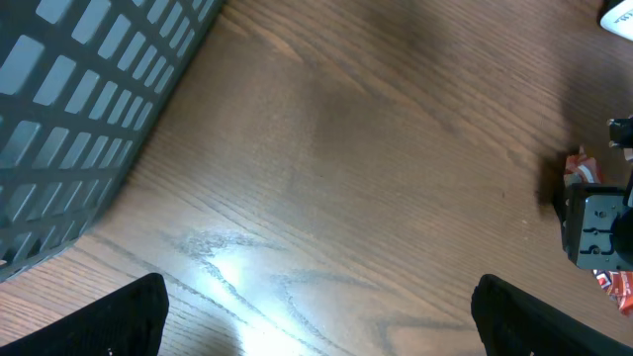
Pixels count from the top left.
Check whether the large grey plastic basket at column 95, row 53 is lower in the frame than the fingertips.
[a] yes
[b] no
b
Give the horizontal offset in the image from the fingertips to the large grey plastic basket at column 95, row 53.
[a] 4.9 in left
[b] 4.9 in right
a
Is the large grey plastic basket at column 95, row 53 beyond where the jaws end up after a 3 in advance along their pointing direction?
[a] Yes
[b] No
a
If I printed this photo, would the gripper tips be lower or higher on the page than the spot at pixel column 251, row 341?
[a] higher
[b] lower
a
